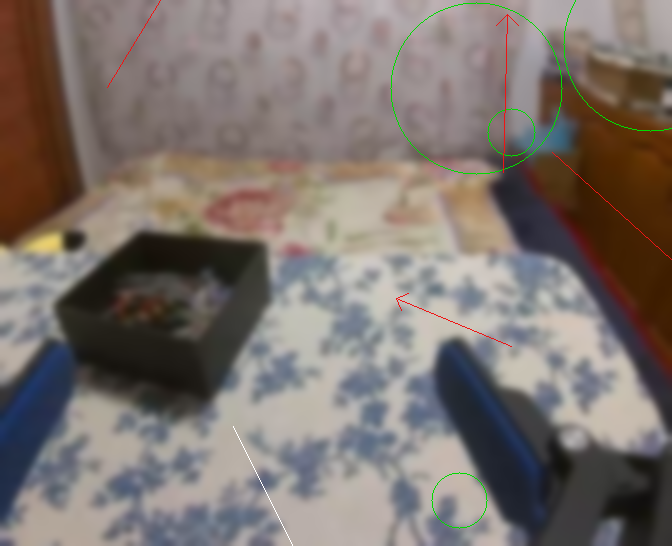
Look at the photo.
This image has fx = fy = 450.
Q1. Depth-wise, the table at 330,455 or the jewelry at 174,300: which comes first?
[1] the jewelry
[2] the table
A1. 2

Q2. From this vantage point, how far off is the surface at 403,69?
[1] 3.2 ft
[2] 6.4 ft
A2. 2

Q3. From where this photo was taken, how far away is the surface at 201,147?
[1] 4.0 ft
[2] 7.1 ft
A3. 2

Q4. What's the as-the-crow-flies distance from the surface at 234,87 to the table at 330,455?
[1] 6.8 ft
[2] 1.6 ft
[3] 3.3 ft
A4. 1

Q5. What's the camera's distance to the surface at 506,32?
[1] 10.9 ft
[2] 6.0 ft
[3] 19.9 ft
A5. 2

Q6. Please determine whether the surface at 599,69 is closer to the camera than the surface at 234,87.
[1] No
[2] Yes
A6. 2

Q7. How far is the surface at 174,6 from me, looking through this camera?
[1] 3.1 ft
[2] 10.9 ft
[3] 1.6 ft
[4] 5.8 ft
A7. 4

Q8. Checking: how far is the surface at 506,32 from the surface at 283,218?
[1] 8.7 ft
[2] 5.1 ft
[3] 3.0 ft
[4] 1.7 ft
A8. 2

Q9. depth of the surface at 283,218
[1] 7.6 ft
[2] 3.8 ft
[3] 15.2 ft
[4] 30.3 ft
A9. 2

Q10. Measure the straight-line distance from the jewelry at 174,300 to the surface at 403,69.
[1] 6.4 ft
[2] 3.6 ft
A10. 1

